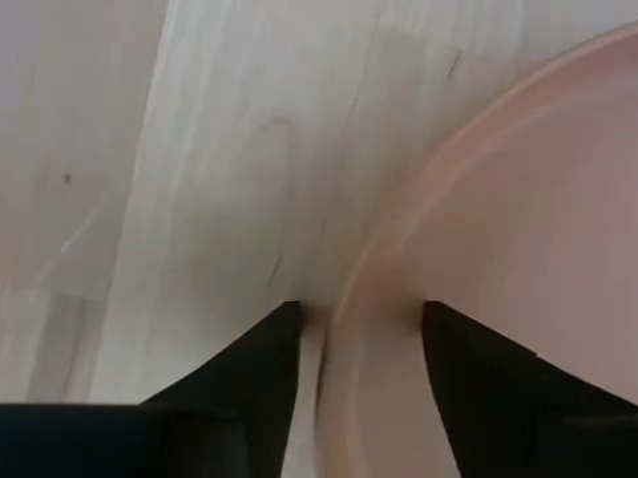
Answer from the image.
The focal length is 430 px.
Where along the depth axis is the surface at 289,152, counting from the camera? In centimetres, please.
About 10.2 cm.
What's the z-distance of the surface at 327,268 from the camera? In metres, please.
About 0.107 m.
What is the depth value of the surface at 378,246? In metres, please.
About 0.106 m.
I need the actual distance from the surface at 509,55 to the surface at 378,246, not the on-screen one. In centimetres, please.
About 5.6 cm.
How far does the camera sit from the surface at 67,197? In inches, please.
About 3.9 in.
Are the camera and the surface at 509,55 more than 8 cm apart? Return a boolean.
True
